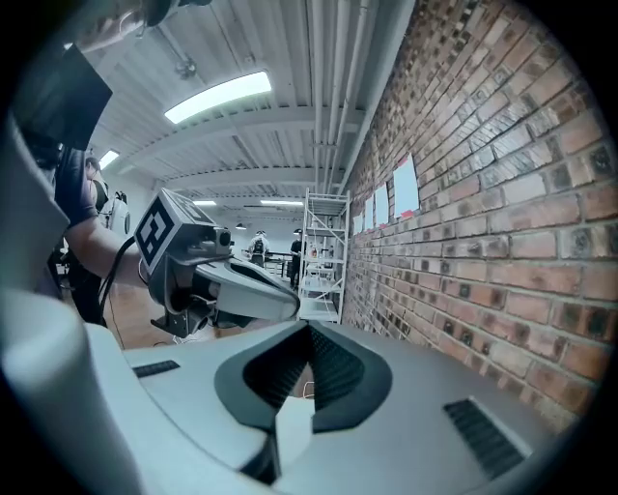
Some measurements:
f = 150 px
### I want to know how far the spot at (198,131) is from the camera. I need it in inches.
Approximately 61.0 inches.

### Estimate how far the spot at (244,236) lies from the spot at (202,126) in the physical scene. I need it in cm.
Somewhere around 323.7 centimeters.

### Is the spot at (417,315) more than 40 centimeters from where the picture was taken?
yes

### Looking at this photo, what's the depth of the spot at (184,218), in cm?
Its depth is about 11.2 centimeters.

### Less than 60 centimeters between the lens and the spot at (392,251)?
no

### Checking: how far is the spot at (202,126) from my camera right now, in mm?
1541 millimeters.

